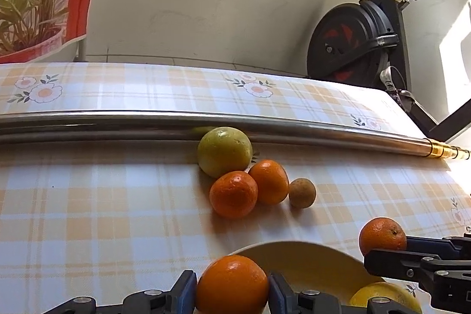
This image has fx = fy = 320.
Input: one word, left or right: which side of the small orange near [232, 192] is the bowl near [321, 267] on in the picture?
Output: right
Input: Assess: is the small orange near [232, 192] too wide for a finger spread of 0.06 m?
Output: no
Input: To be placed on the small orange near [232, 192], does the bowl near [321, 267] have to go down or up in the frame?
Output: up
